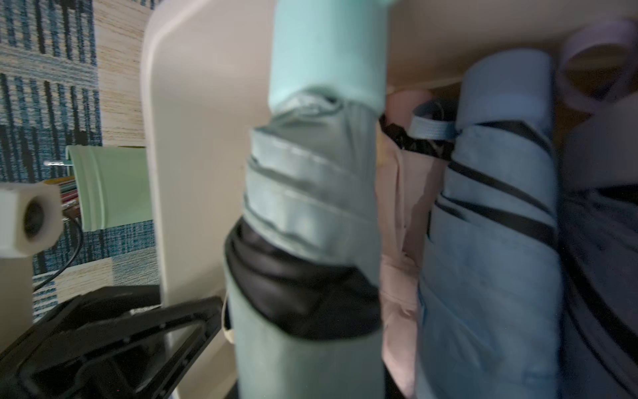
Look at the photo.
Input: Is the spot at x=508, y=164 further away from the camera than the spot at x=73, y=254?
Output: No.
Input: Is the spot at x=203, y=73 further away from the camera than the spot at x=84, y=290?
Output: No.
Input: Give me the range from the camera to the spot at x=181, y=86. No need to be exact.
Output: About 115 mm.
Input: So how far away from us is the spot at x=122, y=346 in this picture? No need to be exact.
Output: About 97 mm.
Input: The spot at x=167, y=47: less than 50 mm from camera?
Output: No.
